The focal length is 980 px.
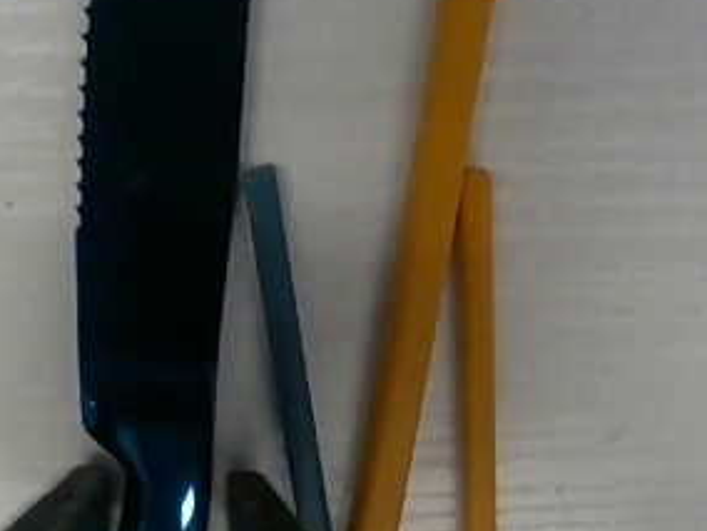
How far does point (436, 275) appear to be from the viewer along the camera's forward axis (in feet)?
0.434

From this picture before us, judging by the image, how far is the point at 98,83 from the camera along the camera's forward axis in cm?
11.6

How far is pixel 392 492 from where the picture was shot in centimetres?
14.5

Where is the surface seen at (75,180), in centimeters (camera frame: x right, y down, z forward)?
(-3.5, -1.1, 12.2)

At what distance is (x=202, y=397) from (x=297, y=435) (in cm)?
1.6

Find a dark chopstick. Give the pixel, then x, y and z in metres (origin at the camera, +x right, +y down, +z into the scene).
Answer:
[287, 337], at (-0.009, 0.010, 0.134)

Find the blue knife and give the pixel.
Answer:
(168, 138)

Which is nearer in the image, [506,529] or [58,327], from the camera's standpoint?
[58,327]

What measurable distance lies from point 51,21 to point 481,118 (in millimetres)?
54

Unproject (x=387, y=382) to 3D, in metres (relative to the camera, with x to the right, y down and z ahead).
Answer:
(0.004, 0.017, 0.138)

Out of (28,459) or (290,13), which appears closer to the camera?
(290,13)

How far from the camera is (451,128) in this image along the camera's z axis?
0.123 meters

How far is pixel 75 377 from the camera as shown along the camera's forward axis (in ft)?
0.439

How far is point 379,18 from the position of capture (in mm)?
120

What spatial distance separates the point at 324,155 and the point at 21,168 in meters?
0.038

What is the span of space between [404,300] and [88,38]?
2.07 inches

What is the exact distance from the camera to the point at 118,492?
0.459 feet

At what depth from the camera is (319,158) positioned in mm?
126
